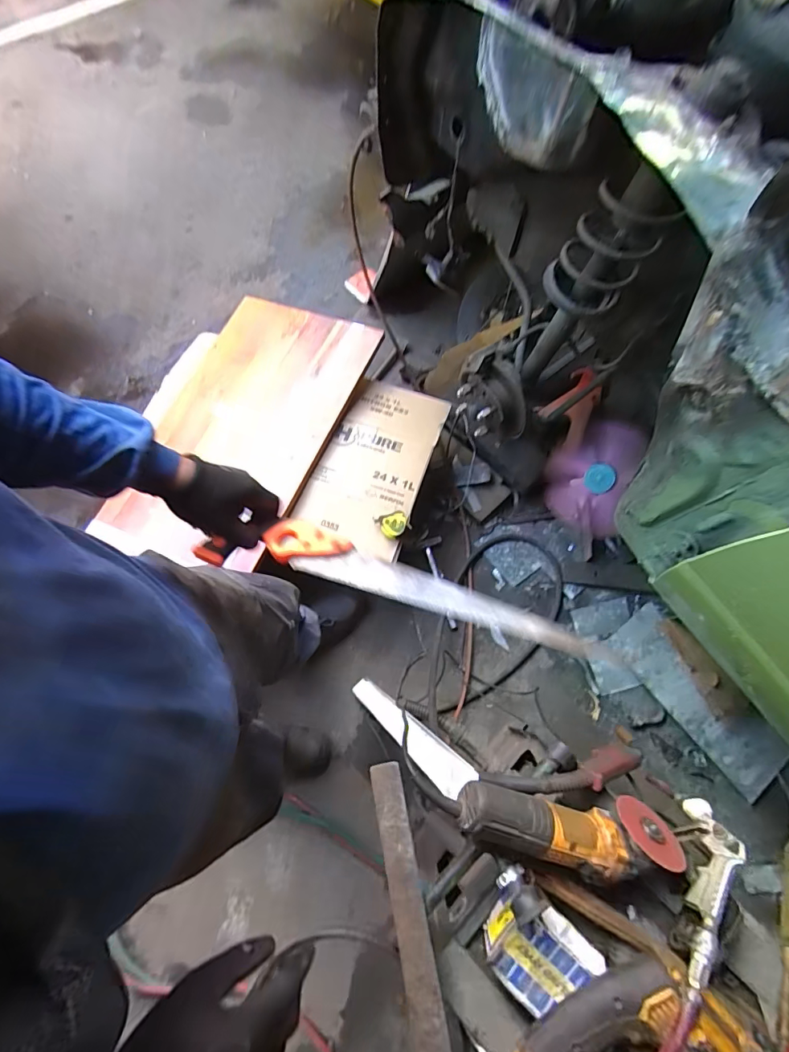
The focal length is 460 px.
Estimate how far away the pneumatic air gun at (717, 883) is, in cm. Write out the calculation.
Opposite edges: (697, 797), (703, 991)
Real size ≈ 22.9 cm
Size in pixels = √((703 − 697)² + (991 − 797)²) = 194 px
Depth = focal length × real size / size in pixels = 460 × 22.9 / 194 = 54.3 cm
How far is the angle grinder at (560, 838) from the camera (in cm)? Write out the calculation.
Opposite edges: (459, 824), (683, 846)
Real size ≈ 26.5 cm
Size in pixels = √((683 − 459)² + (846 − 824)²) = 225 px
Depth = focal length × real size / size in pixels = 460 × 26.5 / 225 = 54.2 cm
